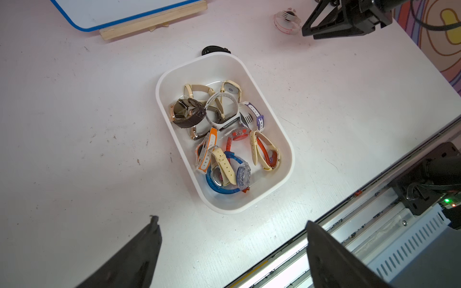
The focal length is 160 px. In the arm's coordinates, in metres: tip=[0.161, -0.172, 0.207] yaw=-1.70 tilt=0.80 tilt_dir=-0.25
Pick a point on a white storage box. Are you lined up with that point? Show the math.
White storage box: at (216, 67)
Going straight down, the gripper lands at: (219, 214)
Error right in the picture ~ -0.010 m
Error up in the picture ~ 0.248 m
Picture right, in the arm's axes = (cos(yaw), sin(yaw)) = (cos(-1.70), sin(-1.70)) = (-0.129, -0.992)
Picture up, in the arm's axes = (-sin(yaw), cos(yaw)) = (0.992, -0.129)
Move = error right * picture right + error up * picture up = -0.010 * (-0.129, -0.992) + 0.248 * (0.992, -0.129) = (0.247, -0.022) m
Goal = tip + move = (0.161, -0.172) + (0.247, -0.022) = (0.408, -0.194) m
Distance to move = sqrt(0.247**2 + (-0.022)**2) = 0.248 m
Lined up (within 0.02 m)? 0.248 >= 0.02, so no
